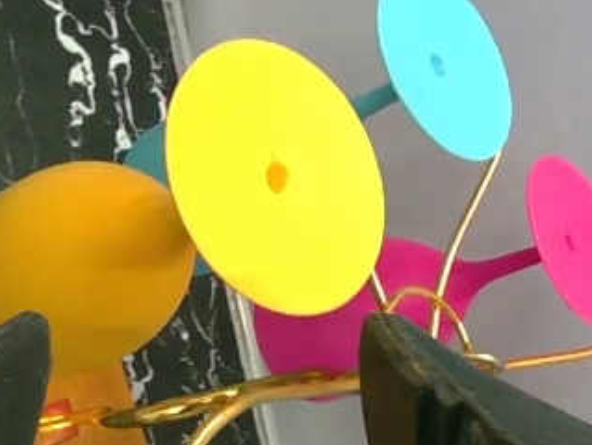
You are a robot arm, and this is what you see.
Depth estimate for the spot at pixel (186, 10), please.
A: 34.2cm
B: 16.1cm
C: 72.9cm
C

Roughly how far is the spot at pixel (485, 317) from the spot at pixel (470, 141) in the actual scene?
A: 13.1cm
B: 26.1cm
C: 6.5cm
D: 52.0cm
B

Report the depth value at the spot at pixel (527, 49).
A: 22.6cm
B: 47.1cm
B

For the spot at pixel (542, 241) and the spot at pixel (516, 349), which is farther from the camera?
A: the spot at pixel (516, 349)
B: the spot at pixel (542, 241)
A

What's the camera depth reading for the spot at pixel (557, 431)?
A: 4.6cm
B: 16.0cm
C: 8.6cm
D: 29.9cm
C

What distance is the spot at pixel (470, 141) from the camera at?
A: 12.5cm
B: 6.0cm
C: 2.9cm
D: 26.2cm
D

